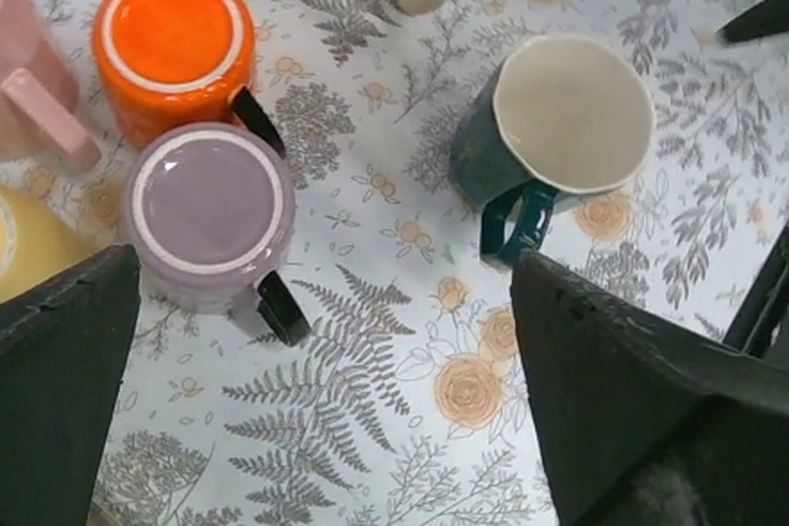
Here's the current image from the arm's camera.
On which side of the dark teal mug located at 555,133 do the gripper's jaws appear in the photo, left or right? left
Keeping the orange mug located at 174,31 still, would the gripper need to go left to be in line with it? Yes
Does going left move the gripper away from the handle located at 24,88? No
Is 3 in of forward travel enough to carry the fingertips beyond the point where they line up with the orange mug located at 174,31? No
